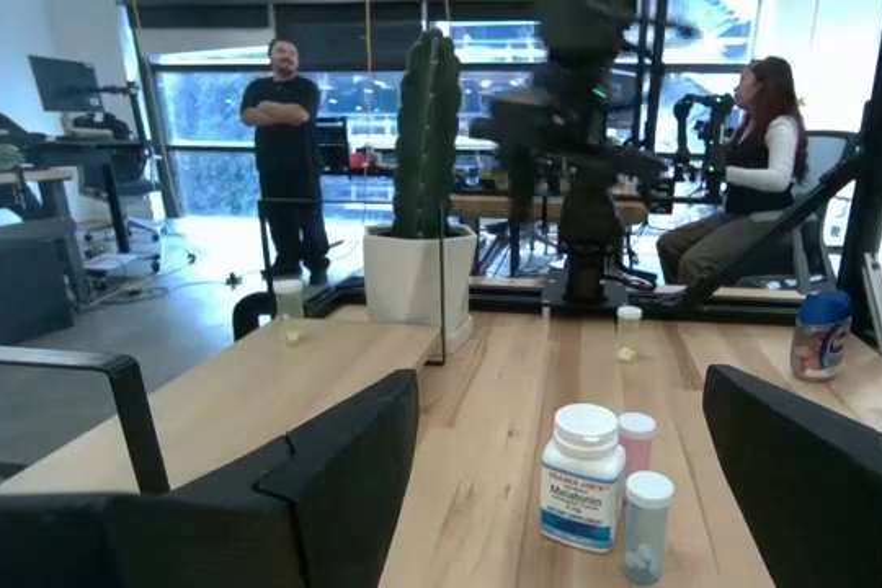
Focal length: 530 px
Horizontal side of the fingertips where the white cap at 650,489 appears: right
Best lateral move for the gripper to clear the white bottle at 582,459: left.
